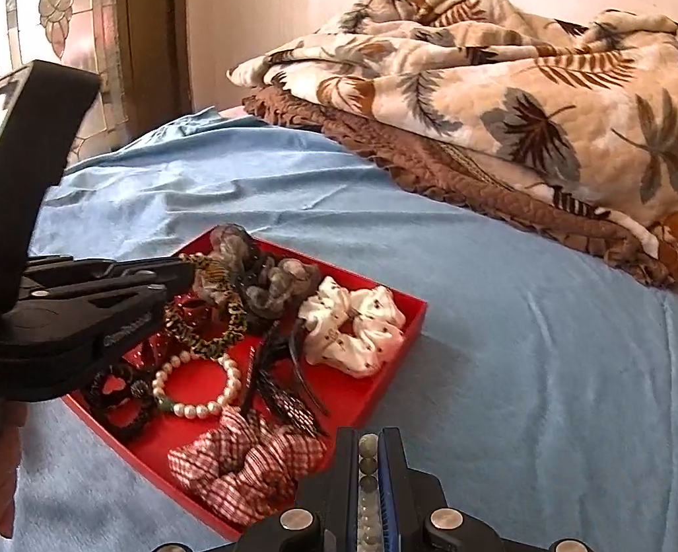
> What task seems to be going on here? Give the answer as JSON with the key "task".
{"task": "sorting or picking up hair accessories with grippers"}
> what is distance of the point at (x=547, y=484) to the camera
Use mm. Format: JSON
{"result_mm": 233}
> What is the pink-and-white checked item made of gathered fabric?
It is a checked fabric scrunchie.
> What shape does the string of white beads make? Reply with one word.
Circle
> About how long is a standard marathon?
About 42 kilometres
